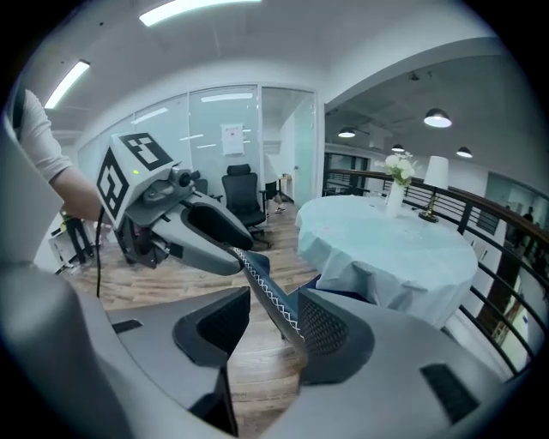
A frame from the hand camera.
The estimated depth of the surface at (265, 236) from the camera is 1.97 meters.
Along the camera's viewing axis, the surface at (252, 154) is 1.80 meters out.
In this image, the depth of the surface at (201, 277) is roughly 1.19 meters.
Seen from the camera, the surface at (232, 231) lies at a depth of 0.17 meters.
Of the surface at (342, 273) and the surface at (244, 137), the lower depth value goes to the surface at (342, 273).
The picture puts the surface at (237, 203) at a depth of 1.73 meters.
The vector from the surface at (265, 236) to the surface at (232, 231) has a length of 1.80 meters.
